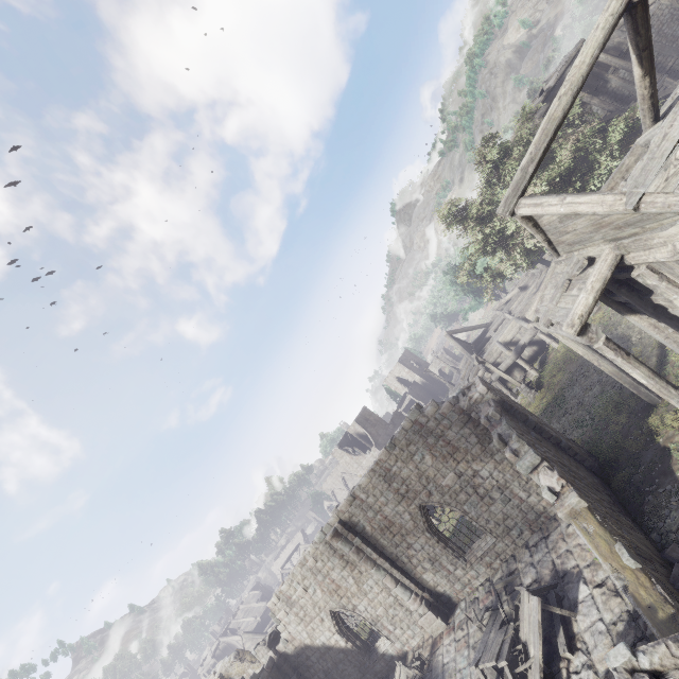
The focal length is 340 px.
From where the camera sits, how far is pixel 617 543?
28.0ft

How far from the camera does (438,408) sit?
48.6 ft

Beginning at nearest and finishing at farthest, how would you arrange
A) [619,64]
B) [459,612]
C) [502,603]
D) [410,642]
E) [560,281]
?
[560,281], [502,603], [459,612], [410,642], [619,64]

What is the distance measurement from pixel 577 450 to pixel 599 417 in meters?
3.52

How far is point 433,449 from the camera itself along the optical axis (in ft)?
49.6

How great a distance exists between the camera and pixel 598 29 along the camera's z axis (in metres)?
7.75

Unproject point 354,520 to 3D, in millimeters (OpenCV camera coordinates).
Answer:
(763, 8966, 16828)

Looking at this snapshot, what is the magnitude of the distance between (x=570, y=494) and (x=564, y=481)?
49cm

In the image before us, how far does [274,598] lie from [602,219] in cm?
2276

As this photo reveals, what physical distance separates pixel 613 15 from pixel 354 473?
2089 inches

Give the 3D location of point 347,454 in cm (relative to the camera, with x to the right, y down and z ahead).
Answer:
(110, 1588, 4684)

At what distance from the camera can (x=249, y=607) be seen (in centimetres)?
5266

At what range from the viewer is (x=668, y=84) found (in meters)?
20.9

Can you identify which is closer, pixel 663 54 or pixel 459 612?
pixel 459 612

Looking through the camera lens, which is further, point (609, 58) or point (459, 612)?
point (609, 58)

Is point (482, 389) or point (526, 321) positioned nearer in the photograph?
point (482, 389)

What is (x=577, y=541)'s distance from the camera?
12.0 m

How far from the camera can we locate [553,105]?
8.37 m

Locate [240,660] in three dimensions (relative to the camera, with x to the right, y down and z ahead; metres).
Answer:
(-6.14, 19.87, 21.02)

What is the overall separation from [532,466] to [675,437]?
4884 mm

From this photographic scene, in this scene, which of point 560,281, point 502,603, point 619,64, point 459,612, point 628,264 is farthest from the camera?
point 619,64

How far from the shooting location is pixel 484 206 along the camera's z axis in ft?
64.2

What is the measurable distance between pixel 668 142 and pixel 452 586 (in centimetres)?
1794
